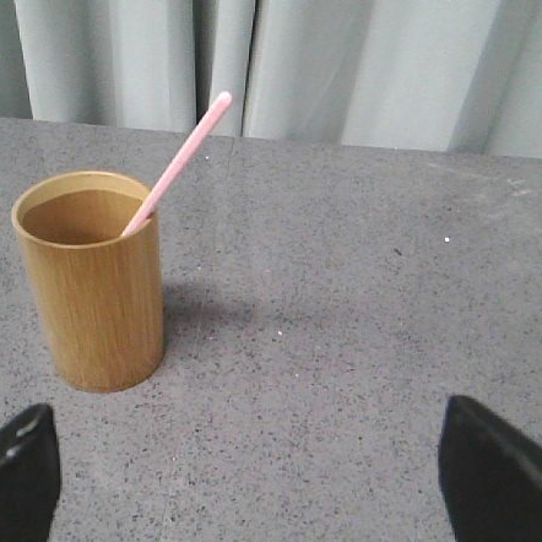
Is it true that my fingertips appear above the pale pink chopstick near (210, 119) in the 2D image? No.
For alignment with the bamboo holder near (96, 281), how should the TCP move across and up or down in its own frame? Left: 0.091 m and down: 0.051 m.
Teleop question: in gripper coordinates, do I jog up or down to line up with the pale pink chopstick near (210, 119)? Up.
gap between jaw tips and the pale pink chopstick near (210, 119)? 0.214 m.
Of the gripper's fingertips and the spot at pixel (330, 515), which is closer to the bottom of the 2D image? The spot at pixel (330, 515).
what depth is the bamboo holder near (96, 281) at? 0.344 m.
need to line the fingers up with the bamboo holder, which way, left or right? Left.
